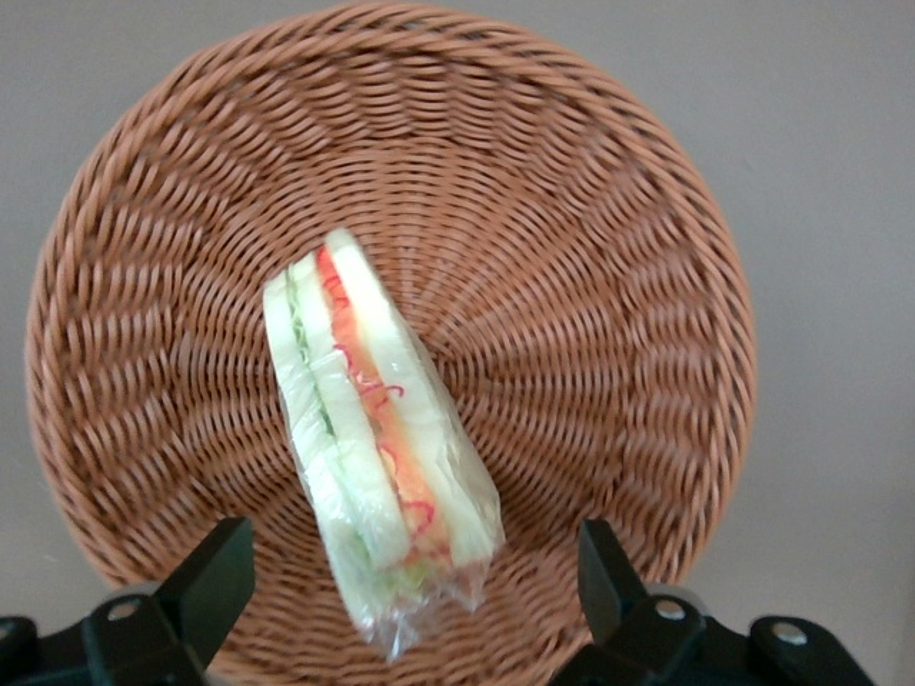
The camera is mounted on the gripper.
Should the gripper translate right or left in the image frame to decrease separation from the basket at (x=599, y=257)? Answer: Right.
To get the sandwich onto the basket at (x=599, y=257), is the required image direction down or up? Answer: Up.
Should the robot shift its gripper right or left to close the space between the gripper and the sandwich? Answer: Left.
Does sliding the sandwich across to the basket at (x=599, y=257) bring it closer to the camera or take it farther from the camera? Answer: Farther.
